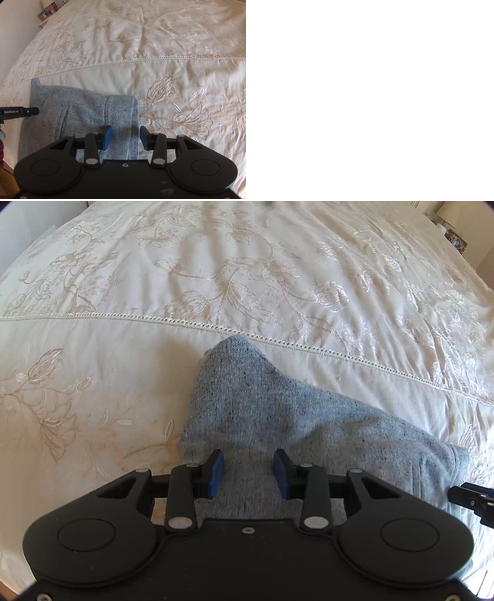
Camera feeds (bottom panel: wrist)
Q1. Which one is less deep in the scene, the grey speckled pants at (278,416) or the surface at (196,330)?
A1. The grey speckled pants at (278,416)

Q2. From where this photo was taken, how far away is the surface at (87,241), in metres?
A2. About 0.27 m

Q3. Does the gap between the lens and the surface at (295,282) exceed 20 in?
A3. No

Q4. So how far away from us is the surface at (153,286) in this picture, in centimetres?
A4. About 23 cm

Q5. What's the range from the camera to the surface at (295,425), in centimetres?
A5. About 16 cm

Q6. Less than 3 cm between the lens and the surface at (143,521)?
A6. No

